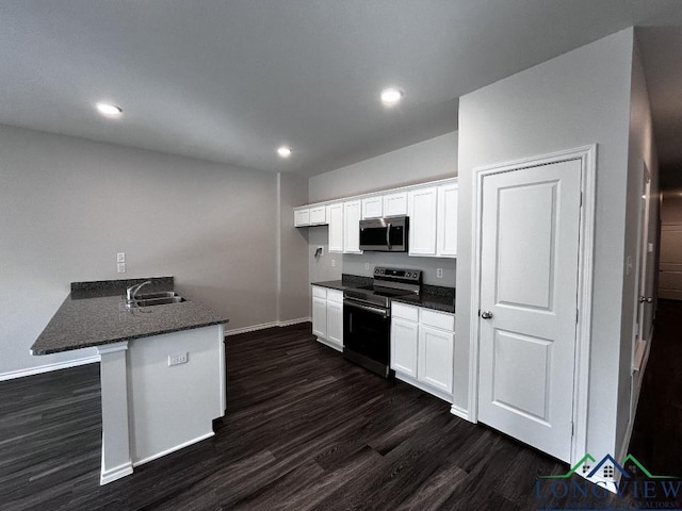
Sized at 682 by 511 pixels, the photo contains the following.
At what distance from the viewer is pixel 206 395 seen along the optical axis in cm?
219

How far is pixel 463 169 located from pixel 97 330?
2.91 m

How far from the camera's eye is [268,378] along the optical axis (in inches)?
125

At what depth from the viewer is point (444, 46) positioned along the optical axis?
1817 millimetres

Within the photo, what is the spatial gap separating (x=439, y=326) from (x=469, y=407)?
2.25ft

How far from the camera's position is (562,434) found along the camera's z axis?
1938 mm

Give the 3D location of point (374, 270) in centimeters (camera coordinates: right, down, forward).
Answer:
(47, 22, 408)

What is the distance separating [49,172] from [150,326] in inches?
109

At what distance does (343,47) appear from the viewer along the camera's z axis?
1830 millimetres

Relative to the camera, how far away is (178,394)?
2.08 meters

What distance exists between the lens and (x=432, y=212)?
3.04 m

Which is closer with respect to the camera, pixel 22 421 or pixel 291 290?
pixel 22 421

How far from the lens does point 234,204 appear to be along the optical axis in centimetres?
462

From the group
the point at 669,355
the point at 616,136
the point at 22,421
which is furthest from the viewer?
the point at 669,355

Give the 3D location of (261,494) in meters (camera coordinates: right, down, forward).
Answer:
(-0.47, 1.42, 1.72)

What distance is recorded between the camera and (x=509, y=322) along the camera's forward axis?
2174 millimetres

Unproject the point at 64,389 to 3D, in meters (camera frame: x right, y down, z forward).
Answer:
(-2.80, 1.36, 2.95)

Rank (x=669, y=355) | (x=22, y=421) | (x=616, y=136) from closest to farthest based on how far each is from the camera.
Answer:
1. (x=616, y=136)
2. (x=22, y=421)
3. (x=669, y=355)

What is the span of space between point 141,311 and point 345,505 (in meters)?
2.04

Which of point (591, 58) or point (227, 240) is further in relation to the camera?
point (227, 240)

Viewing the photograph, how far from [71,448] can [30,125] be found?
3198 millimetres

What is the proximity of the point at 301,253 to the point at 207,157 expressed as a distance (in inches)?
85.8

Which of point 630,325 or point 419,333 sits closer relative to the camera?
point 630,325
